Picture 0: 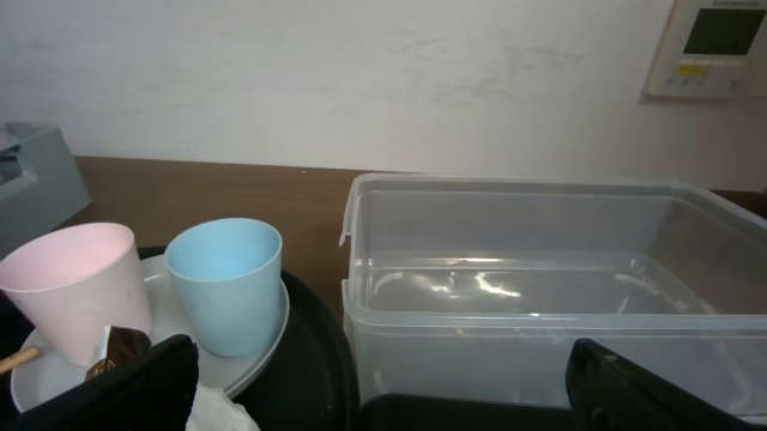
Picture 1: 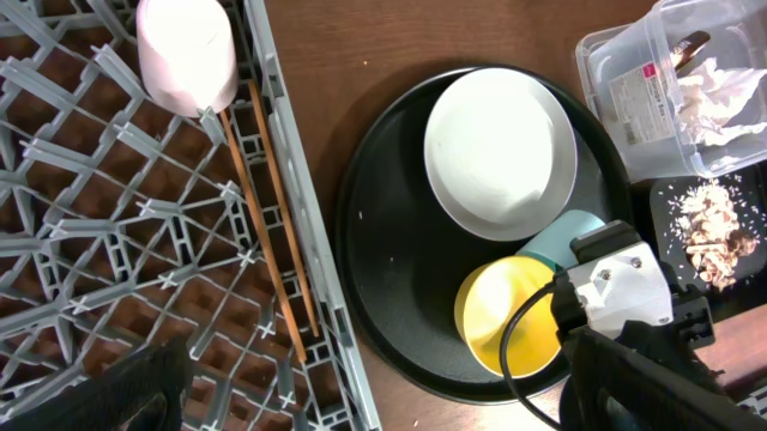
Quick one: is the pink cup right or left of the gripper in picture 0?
left
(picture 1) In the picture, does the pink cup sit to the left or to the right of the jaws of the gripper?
left
